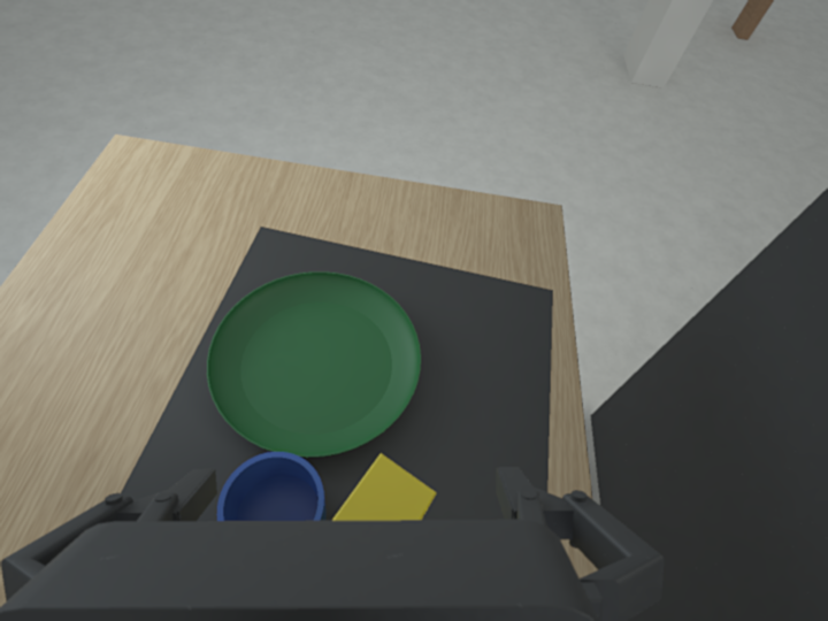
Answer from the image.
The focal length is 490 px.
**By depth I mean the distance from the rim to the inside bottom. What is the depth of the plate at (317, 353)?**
Approx. 1.9 cm.

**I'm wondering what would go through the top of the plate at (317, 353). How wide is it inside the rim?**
Approx. 20.0 cm.

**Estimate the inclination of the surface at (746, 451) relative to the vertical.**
Approx. 0°.

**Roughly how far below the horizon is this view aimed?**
Approx. 55°.

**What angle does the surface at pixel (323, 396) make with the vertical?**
Approx. 90°.

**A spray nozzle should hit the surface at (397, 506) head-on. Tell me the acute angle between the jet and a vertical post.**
Approx. 0°.

